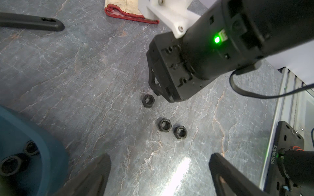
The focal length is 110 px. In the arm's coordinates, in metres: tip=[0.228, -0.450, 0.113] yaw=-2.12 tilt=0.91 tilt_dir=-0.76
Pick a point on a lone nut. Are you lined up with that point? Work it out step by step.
Lone nut: pixel (147, 100)
Spot straight below the gripper: (143, 153)
Error right in the picture ≈ 0.004 m
Error up in the picture ≈ 0.085 m
Picture right, in the arm's axes = (cos(yaw), sin(yaw)) = (cos(-2.12), sin(-2.12)) = (-0.522, -0.853)
Picture up, in the arm's axes = (-sin(yaw), cos(yaw)) = (0.853, -0.522)
Move = error right · picture right + error up · picture up = 0.004 · (-0.522, -0.853) + 0.085 · (0.853, -0.522) = (0.070, -0.048) m
New position = tip + move = (0.228, -0.450) + (0.070, -0.048) = (0.298, -0.498) m
Distance to move = √(0.070² + (-0.048)²) = 0.085 m
Lined up (within 0.02 m)? 0.085 ≥ 0.02, so no
